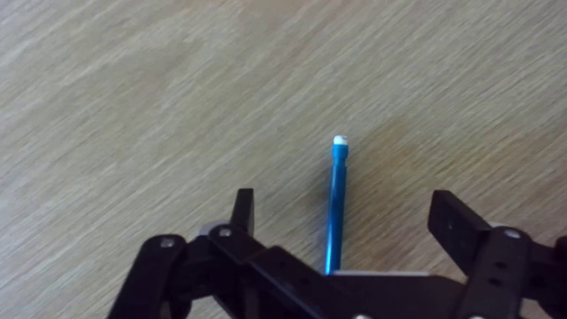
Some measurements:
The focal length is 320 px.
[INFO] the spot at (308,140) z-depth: 16.8cm
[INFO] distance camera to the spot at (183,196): 16.7cm
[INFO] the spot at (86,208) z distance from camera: 16.5cm
